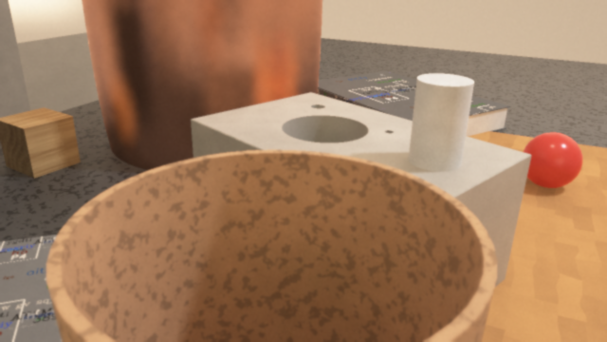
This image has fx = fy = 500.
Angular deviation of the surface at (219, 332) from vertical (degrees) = 7
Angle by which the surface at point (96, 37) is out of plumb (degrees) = 1
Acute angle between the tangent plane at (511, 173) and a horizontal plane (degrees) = 90
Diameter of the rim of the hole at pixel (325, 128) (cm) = 4.9
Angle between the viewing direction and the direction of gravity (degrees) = 67
